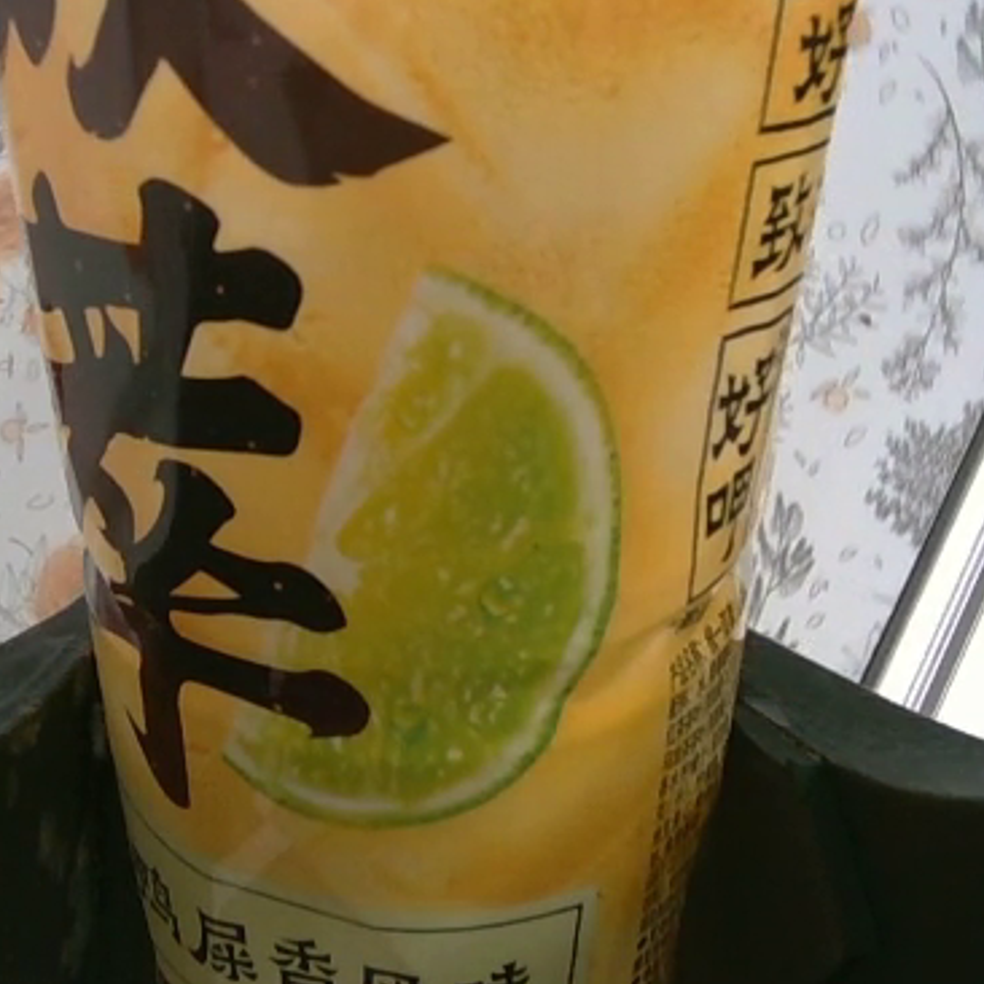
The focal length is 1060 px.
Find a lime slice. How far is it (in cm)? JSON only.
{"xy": [469, 517], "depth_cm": 6.1}
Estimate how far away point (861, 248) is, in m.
0.374
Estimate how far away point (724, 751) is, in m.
0.084
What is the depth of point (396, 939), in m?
0.075
